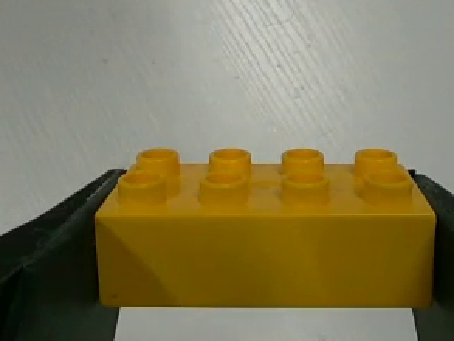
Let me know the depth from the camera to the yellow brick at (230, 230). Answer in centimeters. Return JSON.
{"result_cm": 11.1}

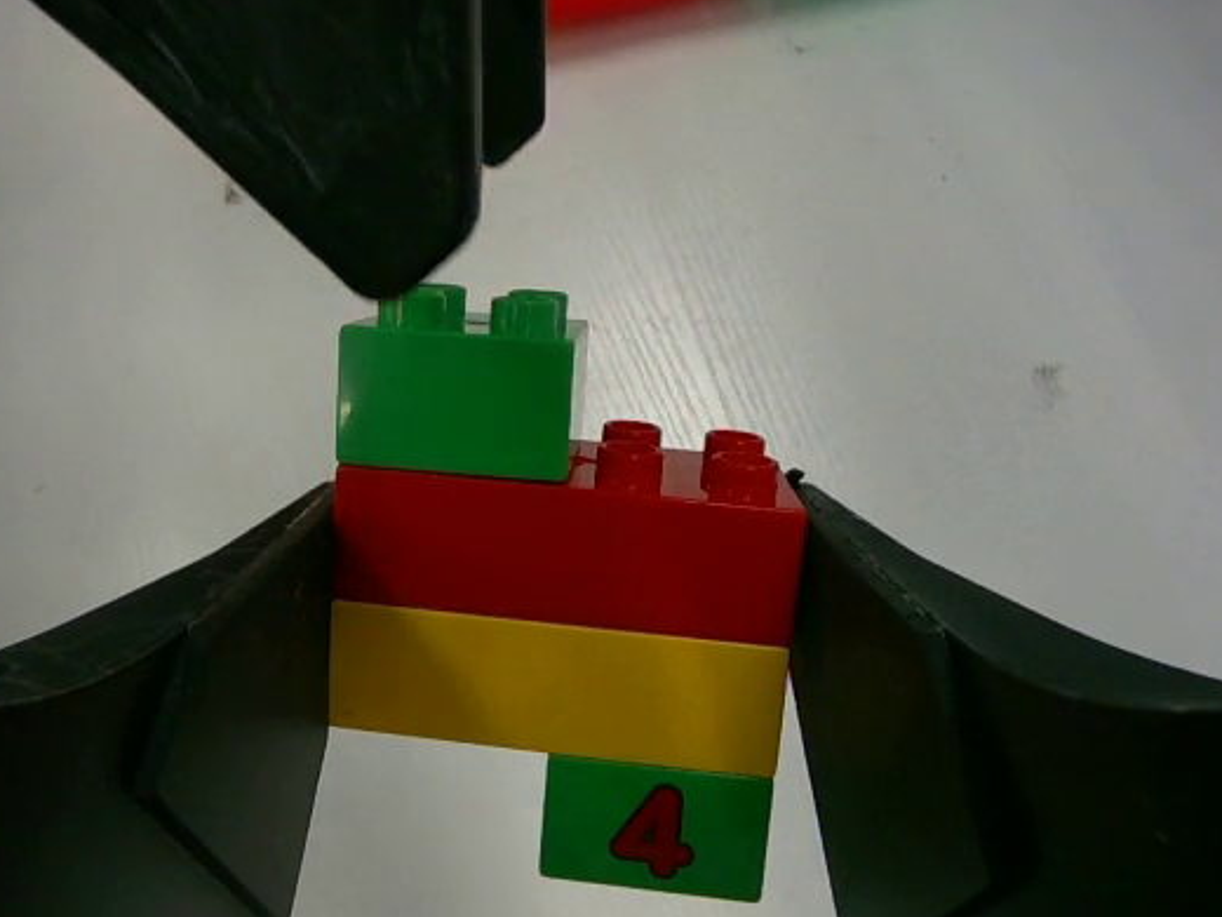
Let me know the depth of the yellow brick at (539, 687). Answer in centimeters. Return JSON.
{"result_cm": 12.6}

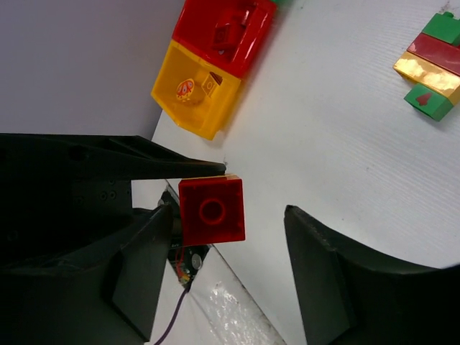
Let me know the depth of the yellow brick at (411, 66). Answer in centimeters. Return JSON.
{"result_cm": 27.7}

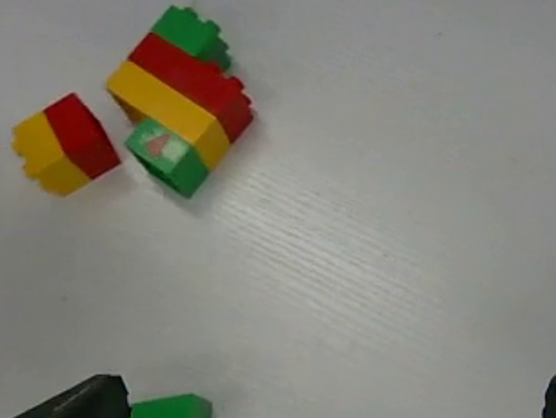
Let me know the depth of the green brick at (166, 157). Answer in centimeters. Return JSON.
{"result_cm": 35.1}

